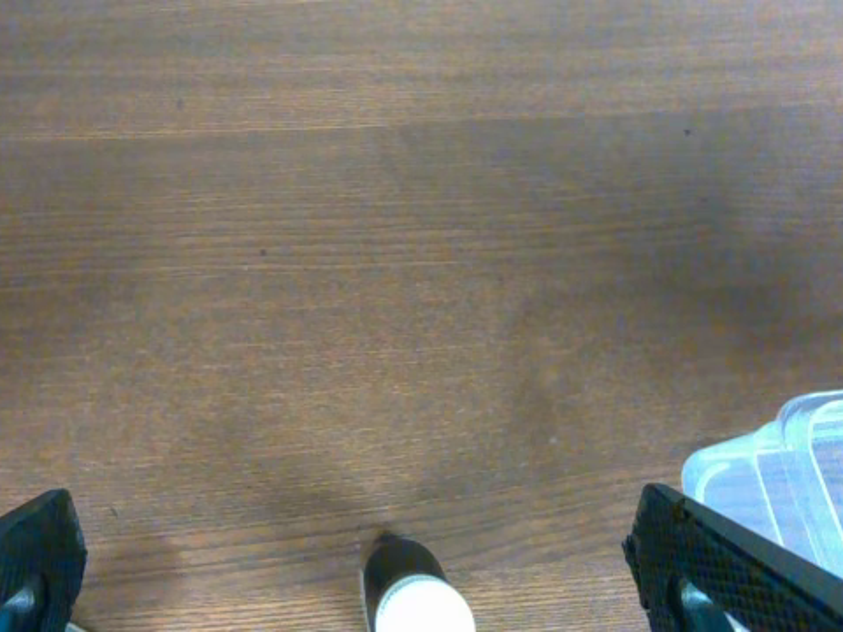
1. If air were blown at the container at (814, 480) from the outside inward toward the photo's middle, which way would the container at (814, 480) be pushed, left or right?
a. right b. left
b. left
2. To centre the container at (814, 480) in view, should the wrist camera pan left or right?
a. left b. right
b. right
